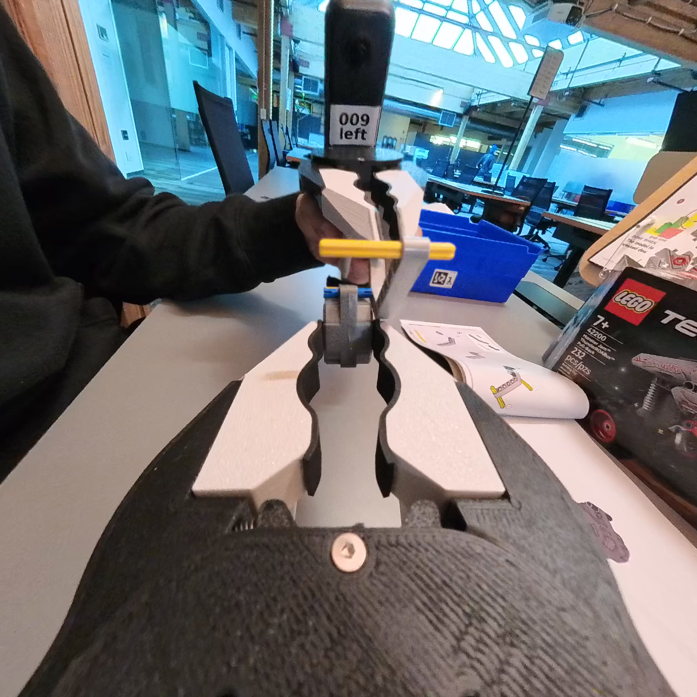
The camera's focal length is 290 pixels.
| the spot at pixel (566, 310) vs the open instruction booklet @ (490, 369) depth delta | 292 mm. |
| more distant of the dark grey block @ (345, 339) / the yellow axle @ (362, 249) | The dark grey block. |
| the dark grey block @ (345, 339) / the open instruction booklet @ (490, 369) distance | 182 mm. |
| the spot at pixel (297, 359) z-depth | 103 mm. |
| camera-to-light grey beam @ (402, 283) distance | 120 mm. |
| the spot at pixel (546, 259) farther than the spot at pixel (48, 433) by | 3832 mm. |
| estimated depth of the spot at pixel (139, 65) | 3831 mm. |
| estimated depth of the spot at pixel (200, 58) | 4678 mm. |
